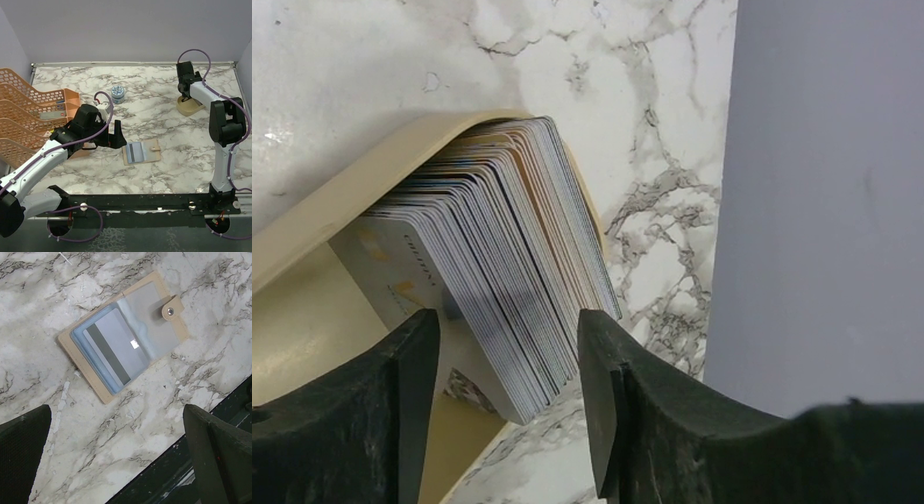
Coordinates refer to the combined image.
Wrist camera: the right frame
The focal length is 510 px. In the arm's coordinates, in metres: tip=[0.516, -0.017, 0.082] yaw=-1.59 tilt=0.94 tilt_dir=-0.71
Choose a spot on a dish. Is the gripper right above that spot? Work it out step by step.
Dish: at (257, 288)
Going straight down, the gripper lands at: (499, 314)
Offset right in the image ≈ -0.061 m
Offset up in the image ≈ 0.017 m
Image right, in the arm's axes = (cos(yaw), sin(yaw)) = (cos(-1.59), sin(-1.59)) = (-0.019, -1.000)
Image up, in the arm's axes = (-sin(yaw), cos(yaw)) = (1.000, -0.019)
Move = offset right × image right + offset up × image up = -0.061 × (-0.019, -1.000) + 0.017 × (1.000, -0.019) = (0.018, 0.061) m
Target = tip + move = (0.516, -0.017) + (0.018, 0.061) = (0.534, 0.044) m
Distance to move = √(0.018² + 0.061²) = 0.064 m
Lined up (within 0.02 m)? 0.064 ≥ 0.02, so no
